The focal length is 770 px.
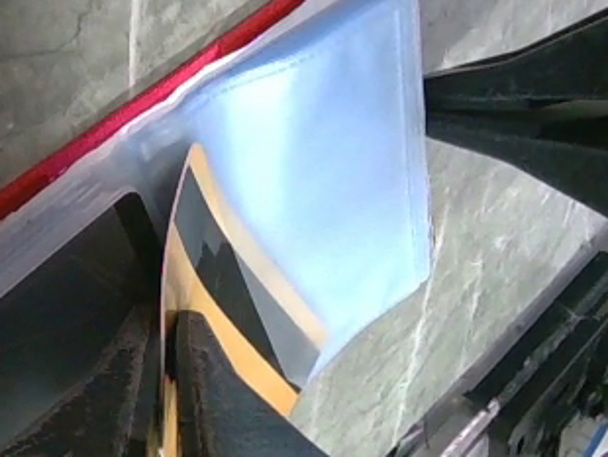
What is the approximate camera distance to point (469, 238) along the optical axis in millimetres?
272

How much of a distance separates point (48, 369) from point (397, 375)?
154mm

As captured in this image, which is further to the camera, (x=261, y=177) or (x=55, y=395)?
(x=261, y=177)

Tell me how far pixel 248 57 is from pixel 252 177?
2.5cm

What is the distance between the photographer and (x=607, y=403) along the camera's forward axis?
1.308 ft

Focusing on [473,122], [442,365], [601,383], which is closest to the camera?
[473,122]

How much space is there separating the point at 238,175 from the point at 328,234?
0.119 feet

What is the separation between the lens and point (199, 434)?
83 millimetres

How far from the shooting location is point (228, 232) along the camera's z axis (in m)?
0.162

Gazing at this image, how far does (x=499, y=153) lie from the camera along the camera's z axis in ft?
0.584

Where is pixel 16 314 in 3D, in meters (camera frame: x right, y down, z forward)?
(-0.049, 0.015, 0.127)

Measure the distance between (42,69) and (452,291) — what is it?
184mm

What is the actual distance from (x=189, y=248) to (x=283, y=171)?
28 mm

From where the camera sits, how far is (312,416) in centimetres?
23.3

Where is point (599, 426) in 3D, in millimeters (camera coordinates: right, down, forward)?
(147, 100, 416)

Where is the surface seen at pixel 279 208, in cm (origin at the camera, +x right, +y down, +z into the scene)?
(-0.6, -0.4, 17.1)

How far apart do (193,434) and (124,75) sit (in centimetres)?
7.8

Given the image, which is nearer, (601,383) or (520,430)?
(520,430)

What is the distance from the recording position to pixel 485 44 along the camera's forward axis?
0.772ft

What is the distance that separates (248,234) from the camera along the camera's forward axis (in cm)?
16.8

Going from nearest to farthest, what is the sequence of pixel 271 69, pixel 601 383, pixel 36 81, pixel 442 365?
pixel 36 81, pixel 271 69, pixel 442 365, pixel 601 383

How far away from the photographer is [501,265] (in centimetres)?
30.0

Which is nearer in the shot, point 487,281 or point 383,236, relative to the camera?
point 383,236
